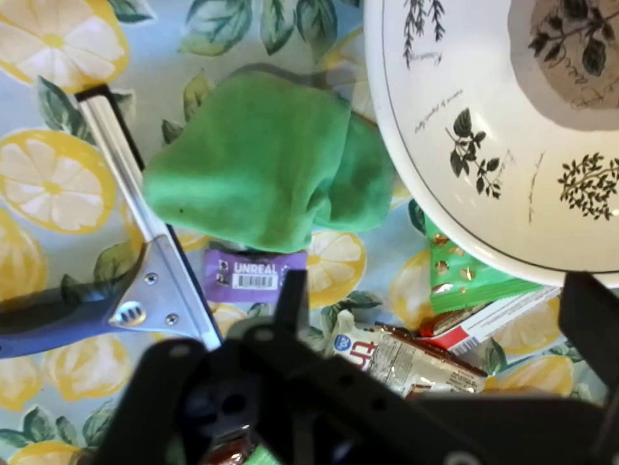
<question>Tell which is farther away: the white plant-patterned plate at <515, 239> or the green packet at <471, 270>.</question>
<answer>the green packet</answer>
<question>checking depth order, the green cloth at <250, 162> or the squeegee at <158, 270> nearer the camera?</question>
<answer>the green cloth</answer>
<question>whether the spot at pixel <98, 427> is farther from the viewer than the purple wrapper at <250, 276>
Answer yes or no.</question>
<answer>yes</answer>
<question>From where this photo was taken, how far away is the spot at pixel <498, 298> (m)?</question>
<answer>0.356m</answer>
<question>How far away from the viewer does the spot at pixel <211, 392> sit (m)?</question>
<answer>0.112m</answer>
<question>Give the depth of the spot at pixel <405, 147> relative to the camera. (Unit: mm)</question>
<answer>254mm</answer>
